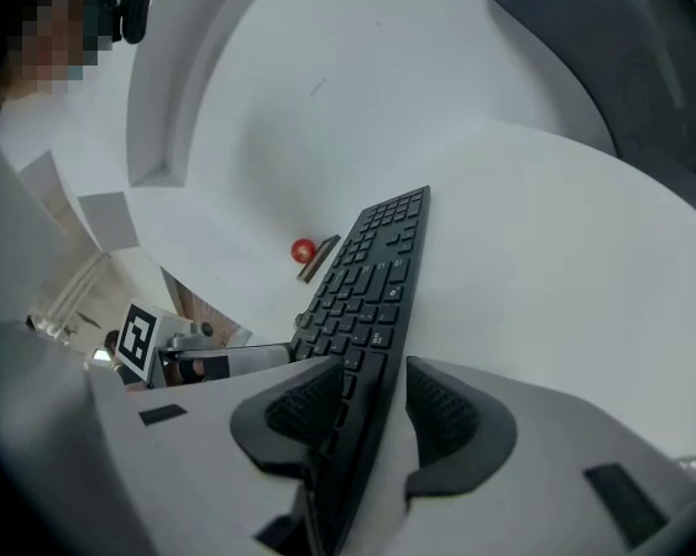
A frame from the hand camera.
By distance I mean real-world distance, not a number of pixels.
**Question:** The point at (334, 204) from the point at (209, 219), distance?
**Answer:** ~0.532 meters

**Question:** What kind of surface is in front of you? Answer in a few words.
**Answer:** A smooth white surface

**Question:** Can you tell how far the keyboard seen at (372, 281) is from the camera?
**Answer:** ~0.162 meters

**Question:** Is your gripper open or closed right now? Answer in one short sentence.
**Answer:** My gripper is open.

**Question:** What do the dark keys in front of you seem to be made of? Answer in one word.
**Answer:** Plastic

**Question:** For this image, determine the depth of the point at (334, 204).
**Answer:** ~0.504 meters

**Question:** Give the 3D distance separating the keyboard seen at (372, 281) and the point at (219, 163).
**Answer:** ~0.656 meters

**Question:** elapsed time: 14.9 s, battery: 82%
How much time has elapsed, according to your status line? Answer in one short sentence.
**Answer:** The elapsed time is 14.9 s.

